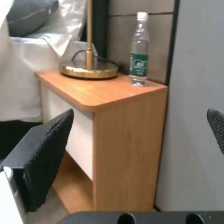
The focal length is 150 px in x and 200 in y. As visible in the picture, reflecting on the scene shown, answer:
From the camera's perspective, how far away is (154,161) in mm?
604

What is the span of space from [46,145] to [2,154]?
2.170 feet

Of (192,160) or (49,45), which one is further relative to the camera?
(49,45)

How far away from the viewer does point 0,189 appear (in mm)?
67

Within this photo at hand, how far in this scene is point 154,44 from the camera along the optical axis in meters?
0.582

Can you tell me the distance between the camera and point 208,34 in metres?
0.427

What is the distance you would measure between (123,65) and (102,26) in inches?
7.01

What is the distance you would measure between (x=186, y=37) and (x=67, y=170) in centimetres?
66.5

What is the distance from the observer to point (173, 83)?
1.755 feet

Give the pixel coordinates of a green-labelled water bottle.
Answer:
(139,50)

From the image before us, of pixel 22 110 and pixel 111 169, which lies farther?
pixel 22 110

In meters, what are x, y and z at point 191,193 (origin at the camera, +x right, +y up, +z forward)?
(0.300, -0.230, 0.538)

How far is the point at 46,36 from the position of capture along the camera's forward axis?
612mm

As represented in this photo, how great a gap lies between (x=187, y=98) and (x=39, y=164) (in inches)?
20.38

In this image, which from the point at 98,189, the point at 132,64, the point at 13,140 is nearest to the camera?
the point at 98,189

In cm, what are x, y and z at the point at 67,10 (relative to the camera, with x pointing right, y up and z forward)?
(-19.2, 33.2, 67.5)

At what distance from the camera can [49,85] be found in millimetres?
503

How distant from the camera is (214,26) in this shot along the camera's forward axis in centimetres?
41.4
